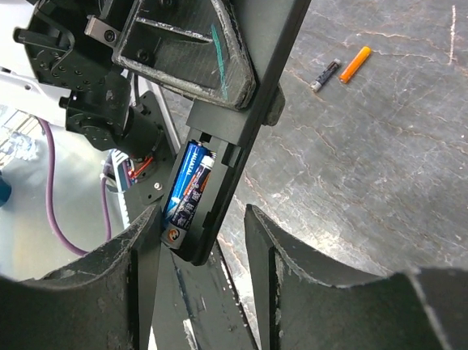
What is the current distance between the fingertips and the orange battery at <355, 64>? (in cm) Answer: About 28.5cm
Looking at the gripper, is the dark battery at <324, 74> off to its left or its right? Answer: Right
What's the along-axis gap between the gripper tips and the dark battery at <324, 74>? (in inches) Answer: About 9.1in
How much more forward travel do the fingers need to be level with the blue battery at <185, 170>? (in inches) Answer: About 0.4in
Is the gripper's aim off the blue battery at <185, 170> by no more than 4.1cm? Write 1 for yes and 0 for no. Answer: 1
